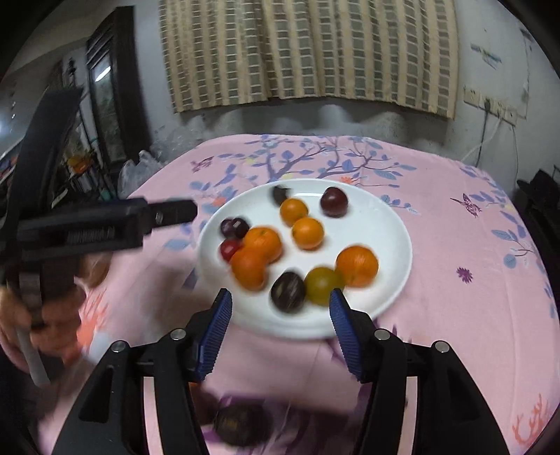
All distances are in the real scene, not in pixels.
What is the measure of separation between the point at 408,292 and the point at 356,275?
73 millimetres

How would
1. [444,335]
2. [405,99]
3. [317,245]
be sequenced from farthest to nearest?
[405,99]
[317,245]
[444,335]

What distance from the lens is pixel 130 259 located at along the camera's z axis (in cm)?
27.5

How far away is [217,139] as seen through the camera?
605mm

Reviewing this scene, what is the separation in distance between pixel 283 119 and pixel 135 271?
0.936 meters

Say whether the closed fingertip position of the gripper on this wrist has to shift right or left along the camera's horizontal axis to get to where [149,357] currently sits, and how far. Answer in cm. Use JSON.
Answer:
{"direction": "left", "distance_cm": 5.4}

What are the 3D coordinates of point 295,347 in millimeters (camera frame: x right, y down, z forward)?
(13, 98, 177)

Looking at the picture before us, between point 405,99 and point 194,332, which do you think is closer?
point 194,332

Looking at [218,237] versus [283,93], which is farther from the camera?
[283,93]

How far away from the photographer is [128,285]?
240mm

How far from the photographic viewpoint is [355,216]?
0.293 metres

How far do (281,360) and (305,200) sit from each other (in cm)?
23.0

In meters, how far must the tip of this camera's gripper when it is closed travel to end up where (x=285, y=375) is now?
0.086

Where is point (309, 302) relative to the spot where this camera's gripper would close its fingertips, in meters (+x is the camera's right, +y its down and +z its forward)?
(0.025, 0.023, 0.066)

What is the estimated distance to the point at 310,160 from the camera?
431mm

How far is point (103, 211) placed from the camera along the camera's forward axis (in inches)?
3.18

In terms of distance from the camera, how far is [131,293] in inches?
9.07

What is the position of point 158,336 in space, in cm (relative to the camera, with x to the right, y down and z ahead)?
(-13.3, 10.7, 18.9)

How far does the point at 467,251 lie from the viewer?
0.724 feet

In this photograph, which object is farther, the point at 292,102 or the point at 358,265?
the point at 292,102

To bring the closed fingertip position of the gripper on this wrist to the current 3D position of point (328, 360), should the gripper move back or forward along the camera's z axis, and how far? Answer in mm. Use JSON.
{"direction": "forward", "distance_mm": 34}

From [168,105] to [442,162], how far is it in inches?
57.13

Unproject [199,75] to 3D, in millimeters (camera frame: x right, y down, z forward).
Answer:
(-406, -809, 786)

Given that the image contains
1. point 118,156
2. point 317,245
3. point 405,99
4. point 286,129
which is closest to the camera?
point 317,245

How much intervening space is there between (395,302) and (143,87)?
1719 millimetres

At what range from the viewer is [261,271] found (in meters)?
0.203

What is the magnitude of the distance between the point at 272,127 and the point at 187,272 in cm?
93.8
